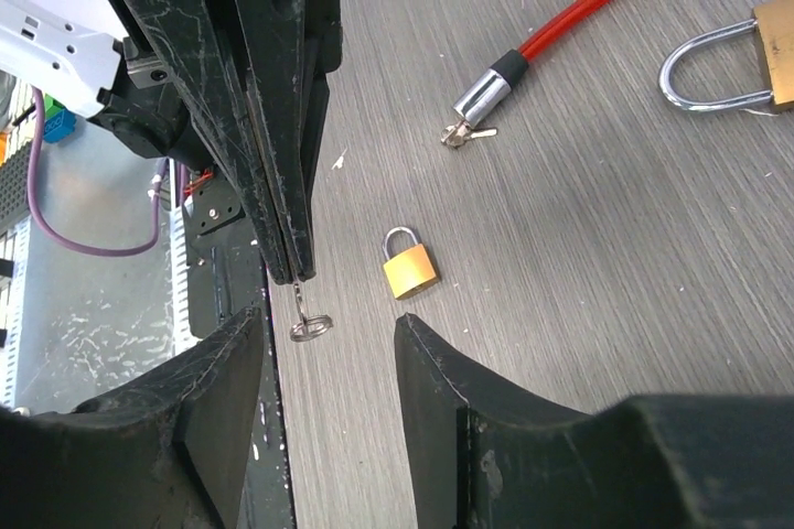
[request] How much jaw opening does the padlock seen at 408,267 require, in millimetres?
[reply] 36 mm.
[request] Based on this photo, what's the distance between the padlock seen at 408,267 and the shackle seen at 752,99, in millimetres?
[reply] 230 mm.
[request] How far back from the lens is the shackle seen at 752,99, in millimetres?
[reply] 277 mm.
